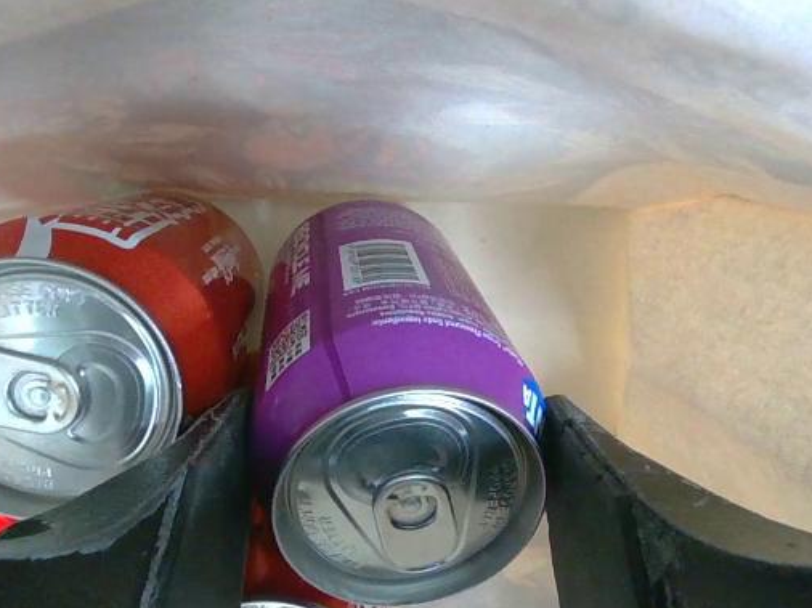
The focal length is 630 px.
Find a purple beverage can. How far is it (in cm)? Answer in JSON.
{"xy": [398, 403], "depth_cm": 10.5}
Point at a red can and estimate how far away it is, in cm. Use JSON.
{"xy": [60, 345], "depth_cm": 11.6}
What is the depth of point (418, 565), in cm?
11.9
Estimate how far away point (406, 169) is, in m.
0.181
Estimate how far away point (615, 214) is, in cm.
23.4
